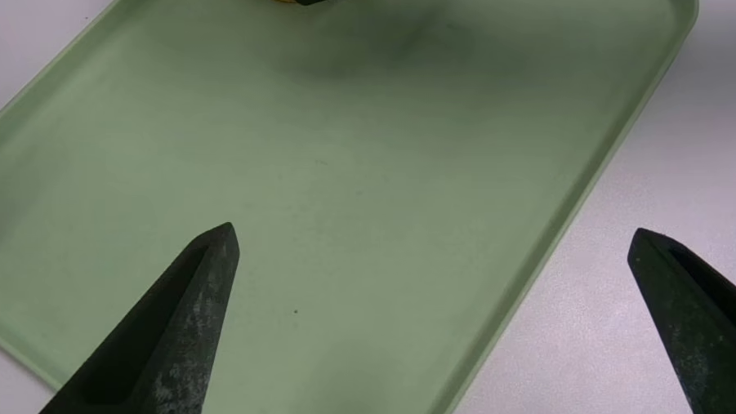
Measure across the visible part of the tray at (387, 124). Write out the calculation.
True span ≈ 26.9 cm
Edges: (95, 21), (524, 290)
Span in pixels = sqrt((524 - 95)^2 + (290 - 21)^2) = 506 px
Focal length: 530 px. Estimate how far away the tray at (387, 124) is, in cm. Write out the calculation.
Depth = focal length * true span / span in pixels = 530 * 26.9 / 506 = 28.2 cm
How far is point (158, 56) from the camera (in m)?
0.288
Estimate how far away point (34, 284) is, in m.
0.253
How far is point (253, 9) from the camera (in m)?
0.298
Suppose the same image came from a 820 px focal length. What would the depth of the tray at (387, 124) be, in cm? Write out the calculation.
Depth = focal length * true span / span in pixels = 820 * 26.9 / 506 = 43.6 cm
